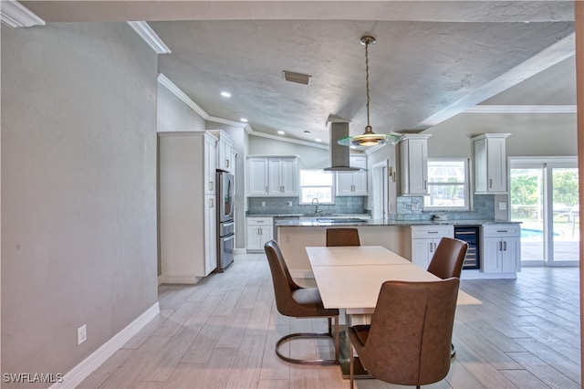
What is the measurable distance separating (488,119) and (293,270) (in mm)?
4337

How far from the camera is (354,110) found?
4078mm

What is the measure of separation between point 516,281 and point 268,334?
3985 millimetres

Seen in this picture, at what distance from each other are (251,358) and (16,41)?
2.59 metres

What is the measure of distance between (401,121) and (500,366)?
318 centimetres

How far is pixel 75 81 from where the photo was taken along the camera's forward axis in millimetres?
2066

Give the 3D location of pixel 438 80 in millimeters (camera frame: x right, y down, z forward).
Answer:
(1442, -1119, 2846)

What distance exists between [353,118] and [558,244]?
4454 mm

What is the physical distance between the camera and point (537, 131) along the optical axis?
5.18 metres

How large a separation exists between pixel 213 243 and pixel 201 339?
7.17ft

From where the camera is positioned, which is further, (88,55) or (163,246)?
(163,246)

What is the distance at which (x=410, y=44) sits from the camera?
2.28 meters

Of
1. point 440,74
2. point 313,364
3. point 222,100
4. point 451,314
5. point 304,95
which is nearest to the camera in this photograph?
point 451,314

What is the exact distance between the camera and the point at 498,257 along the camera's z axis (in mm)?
4496

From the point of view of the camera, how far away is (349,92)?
348cm

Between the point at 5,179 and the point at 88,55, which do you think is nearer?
the point at 5,179

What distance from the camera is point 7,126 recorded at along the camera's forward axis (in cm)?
156

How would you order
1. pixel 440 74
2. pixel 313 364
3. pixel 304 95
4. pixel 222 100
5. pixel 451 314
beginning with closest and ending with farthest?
pixel 451 314
pixel 313 364
pixel 440 74
pixel 304 95
pixel 222 100

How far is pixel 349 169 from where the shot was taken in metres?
4.33

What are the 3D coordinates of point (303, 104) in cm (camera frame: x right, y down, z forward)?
(17, -133, 427)

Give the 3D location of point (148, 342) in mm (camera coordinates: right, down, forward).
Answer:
(-1280, 1321, 2574)

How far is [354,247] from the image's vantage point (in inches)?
126

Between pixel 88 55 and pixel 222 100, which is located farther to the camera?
pixel 222 100
